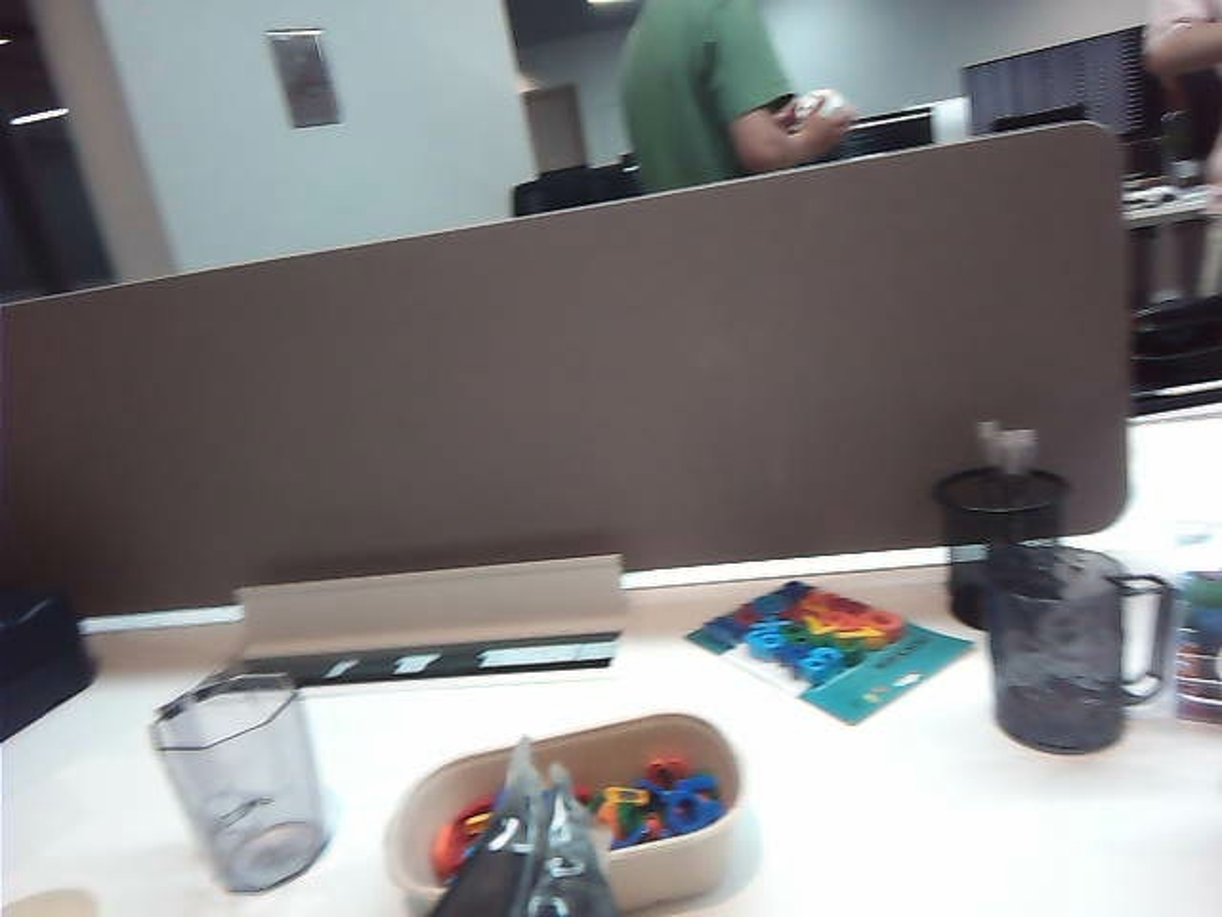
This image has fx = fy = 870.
### Tell me how wide the dark mug at pixel (1054,606) is. Roughly is fine. Don't use digits.
ten centimetres

### For the log: distance between the beige tray at pixel (676,868) and the dark mug at pixel (1054,606)? Roughly is fine. Don't use digits.
twenty-five centimetres

### How far off is the pen holder at pixel (990,507) from whoever took this picture? Roughly is fine. Don't use digits.
sixty-two centimetres

